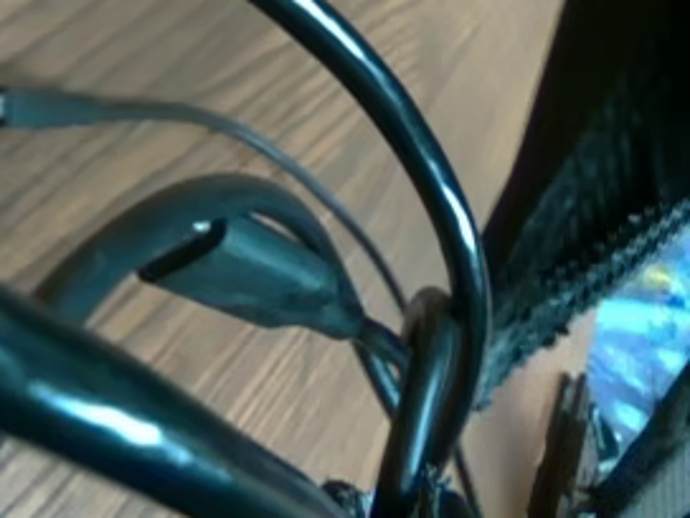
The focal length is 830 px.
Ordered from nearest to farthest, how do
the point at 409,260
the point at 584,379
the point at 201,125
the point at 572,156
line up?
1. the point at 572,156
2. the point at 201,125
3. the point at 409,260
4. the point at 584,379

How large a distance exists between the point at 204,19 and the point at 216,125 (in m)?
0.031

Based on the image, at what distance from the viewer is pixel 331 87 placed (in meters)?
0.307

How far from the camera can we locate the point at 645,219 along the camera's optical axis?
149mm

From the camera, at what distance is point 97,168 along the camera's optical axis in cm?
20.1

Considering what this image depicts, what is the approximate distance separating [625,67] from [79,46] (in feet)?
0.423

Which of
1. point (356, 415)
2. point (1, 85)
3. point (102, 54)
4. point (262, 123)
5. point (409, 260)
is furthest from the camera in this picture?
point (409, 260)

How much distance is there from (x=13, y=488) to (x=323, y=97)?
6.84 inches

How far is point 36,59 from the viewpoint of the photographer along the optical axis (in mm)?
185

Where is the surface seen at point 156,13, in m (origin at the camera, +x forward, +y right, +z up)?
(0.220, -0.050, 0.065)

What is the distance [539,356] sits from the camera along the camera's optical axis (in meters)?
0.575

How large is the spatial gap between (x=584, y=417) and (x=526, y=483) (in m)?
0.090

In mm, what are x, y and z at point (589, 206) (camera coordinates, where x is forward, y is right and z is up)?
(135, 41, 9)

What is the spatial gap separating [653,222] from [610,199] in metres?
0.017

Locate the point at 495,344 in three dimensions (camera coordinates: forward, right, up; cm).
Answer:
(13.1, 2.4, -1.4)

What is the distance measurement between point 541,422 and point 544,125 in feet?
1.551

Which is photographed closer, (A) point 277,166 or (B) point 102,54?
(B) point 102,54

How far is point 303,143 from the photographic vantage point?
0.288 meters

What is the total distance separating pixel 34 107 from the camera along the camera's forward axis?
7.24 inches

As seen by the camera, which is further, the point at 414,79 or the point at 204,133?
the point at 414,79

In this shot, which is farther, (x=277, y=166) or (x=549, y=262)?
(x=277, y=166)

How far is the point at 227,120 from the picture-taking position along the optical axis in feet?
0.814

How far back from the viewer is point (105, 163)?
203 mm
